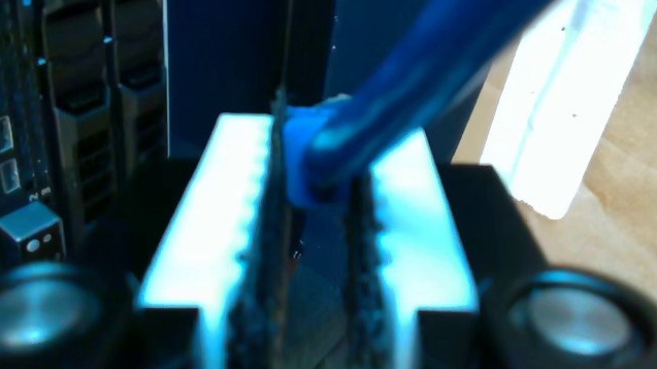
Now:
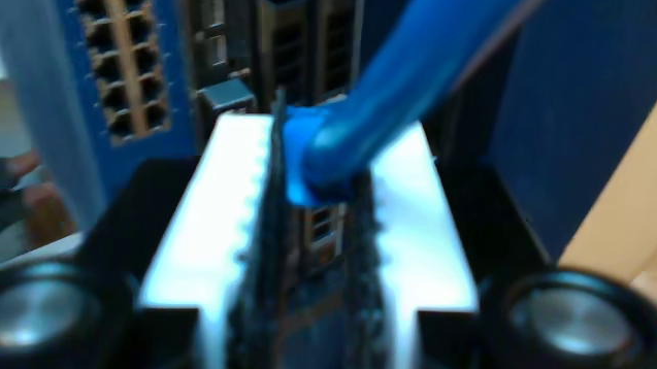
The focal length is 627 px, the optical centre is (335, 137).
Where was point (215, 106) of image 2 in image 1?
[15, 239]
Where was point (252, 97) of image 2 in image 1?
[58, 220]
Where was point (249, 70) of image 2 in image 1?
[50, 190]
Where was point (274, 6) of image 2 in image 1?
[74, 118]
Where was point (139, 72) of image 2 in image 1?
out of view
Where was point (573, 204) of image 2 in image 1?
hidden
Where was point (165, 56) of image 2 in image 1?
out of view
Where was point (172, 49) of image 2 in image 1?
out of view
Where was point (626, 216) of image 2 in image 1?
hidden
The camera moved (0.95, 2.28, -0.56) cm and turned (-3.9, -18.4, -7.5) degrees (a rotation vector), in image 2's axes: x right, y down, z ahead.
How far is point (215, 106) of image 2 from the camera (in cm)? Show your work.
Same point in image 1: (15, 239)
Lens distortion: small
Corrected for the turn = (15, 239) rotated by (3.9, 18.4, 7.5) degrees = (234, 162)
Shift in y = 162 - 106 = 56 px
Pixels from centre = 162 - 137 = 25 px
Depth = (focal length * move down - pixels from centre * move ahead) / shift = (627 * 2.28 - 25 * (-0.56)) / 56 = (1429.56 - (-14)) / 56 = 1443.56 / 56 = 25.8 cm
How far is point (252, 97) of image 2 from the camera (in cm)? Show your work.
Same point in image 1: (58, 220)
Lens distortion: small
Corrected for the turn = (58, 220) rotated by (3.9, 18.4, 7.5) degrees = (271, 151)
Shift in y = 151 - 97 = 54 px
Pixels from centre = 151 - 137 = 14 px
Depth = (focal length * move down - pixels from centre * move ahead) / shift = (627 * 2.28 - 14 * (-0.56)) / 54 = (1429.56 - (-7.84)) / 54 = 1437.4 / 54 = 26.6 cm
